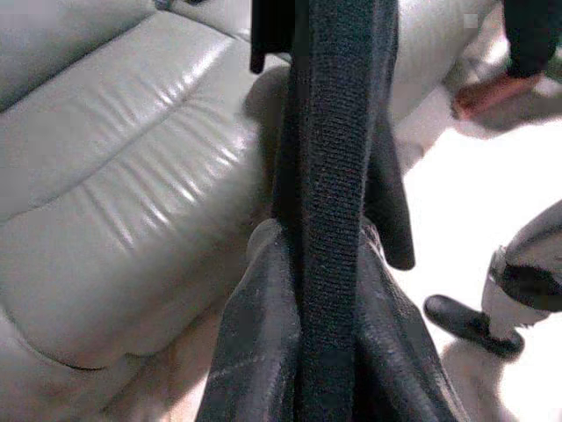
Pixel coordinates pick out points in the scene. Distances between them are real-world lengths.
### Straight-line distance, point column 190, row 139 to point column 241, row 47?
216 millimetres

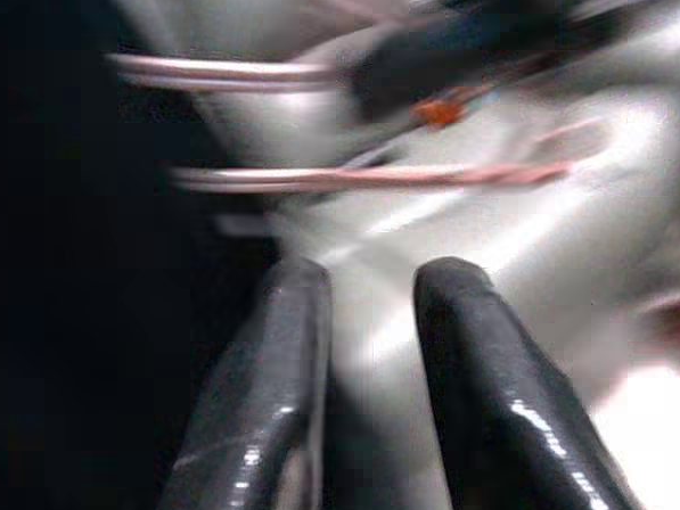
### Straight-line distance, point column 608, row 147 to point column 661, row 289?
402 millimetres

